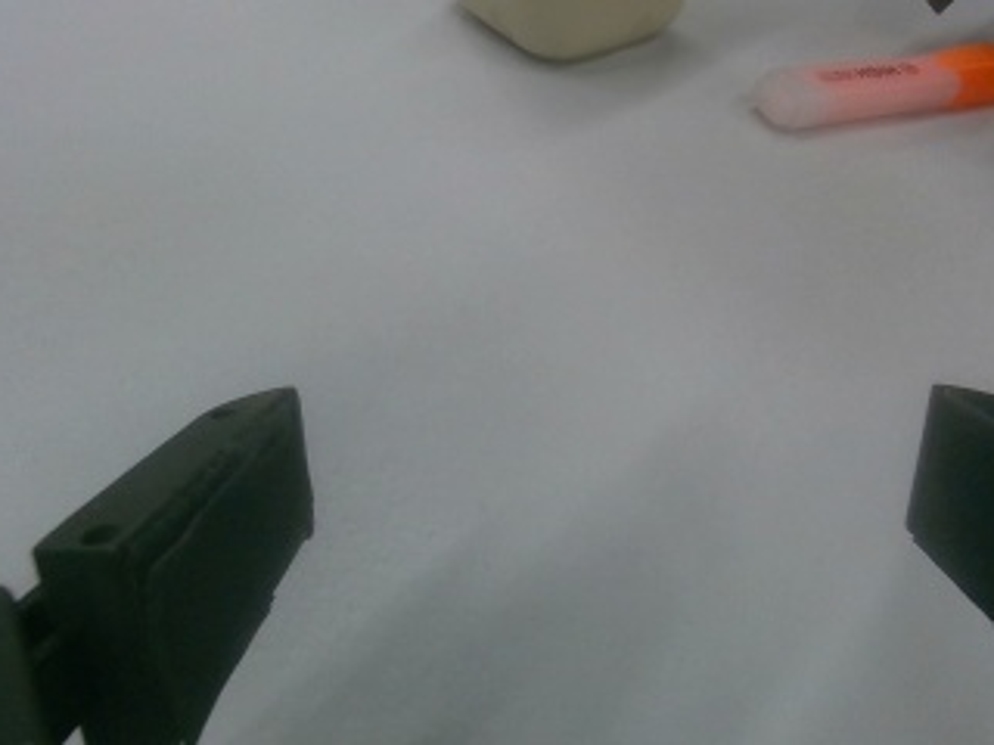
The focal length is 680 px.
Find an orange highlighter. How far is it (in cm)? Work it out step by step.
Pixel: (967, 76)
Endpoints: (887, 62), (894, 114)
Size in pixels = sqrt((894 - 887)**2 + (114 - 62)**2) = 52 px
Actual size ~ 2.0 cm
Distance = focal length * actual size / size in pixels = 680 * 2.0 / 52 = 26.2 cm
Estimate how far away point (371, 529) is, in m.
0.139
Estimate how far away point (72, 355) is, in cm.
16.1
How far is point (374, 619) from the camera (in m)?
0.128
